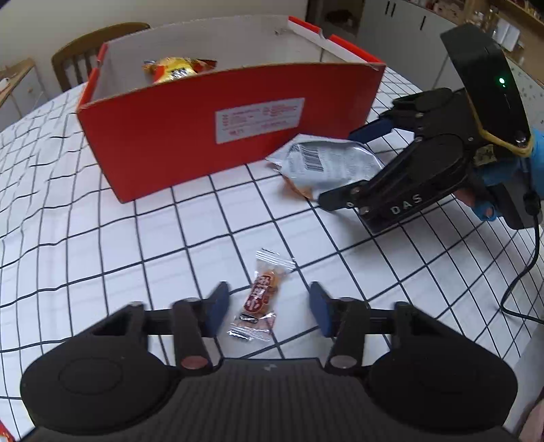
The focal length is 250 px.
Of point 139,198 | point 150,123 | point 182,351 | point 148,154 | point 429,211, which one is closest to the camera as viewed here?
point 182,351

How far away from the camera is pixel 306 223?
0.708 ft

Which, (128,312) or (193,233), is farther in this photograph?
(193,233)

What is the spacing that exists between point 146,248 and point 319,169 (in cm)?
15.9

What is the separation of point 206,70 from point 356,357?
35.8cm

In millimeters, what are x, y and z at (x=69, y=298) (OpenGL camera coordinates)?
(-165, -59, -156)

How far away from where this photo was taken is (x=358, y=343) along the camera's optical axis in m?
0.068

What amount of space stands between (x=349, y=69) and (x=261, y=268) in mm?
186

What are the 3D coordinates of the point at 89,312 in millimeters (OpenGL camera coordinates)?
(-140, -67, -155)

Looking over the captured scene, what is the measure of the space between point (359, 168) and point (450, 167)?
4.09 inches

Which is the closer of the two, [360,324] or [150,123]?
[360,324]

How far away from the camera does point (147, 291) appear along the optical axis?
0.172 metres

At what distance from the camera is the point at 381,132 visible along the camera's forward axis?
235 millimetres

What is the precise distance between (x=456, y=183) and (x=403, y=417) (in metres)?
0.147

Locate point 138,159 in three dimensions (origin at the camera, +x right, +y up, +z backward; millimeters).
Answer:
(-105, 54, -181)

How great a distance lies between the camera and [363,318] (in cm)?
8.4

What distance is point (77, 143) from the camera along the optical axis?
0.834ft

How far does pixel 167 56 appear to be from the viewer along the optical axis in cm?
27.7

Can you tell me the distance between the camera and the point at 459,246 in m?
0.218

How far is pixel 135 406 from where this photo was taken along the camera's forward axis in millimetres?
40

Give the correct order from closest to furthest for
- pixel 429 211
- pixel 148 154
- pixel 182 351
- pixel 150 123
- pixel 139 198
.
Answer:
pixel 182 351 → pixel 150 123 → pixel 148 154 → pixel 139 198 → pixel 429 211

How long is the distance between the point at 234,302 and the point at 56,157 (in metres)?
0.300
